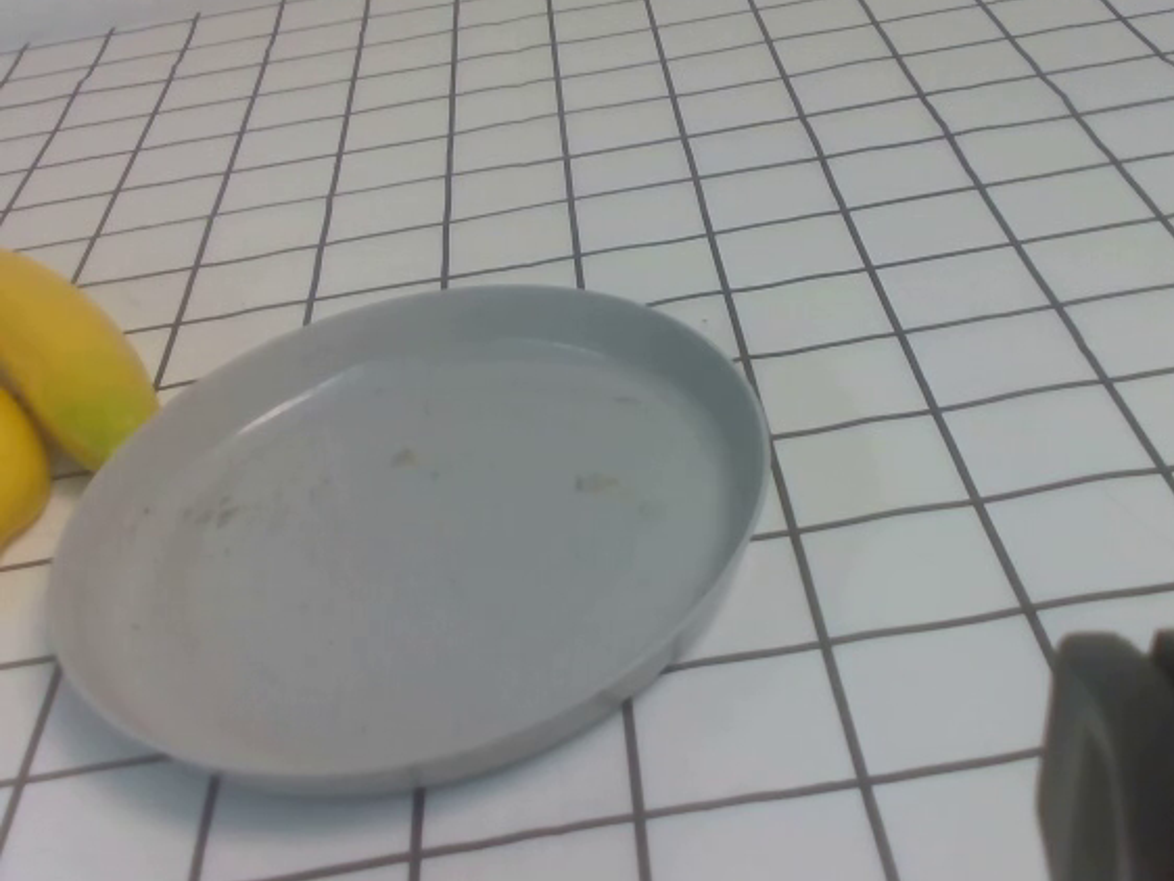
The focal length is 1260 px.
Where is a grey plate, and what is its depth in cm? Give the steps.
Position in the image: (410, 541)
Edge pixels: (72, 679), (756, 406)
Size in pixels = sqrt((756 - 72)^2 + (679 - 406)^2) = 736 px
Actual size: about 18.5 cm
Distance = focal length * actual size / size in pixels = 1260 * 18.5 / 736 = 31.7 cm
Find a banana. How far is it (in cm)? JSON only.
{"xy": [80, 376], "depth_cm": 38.5}
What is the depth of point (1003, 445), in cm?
34.7
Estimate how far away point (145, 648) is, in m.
0.328
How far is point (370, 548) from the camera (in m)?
0.347
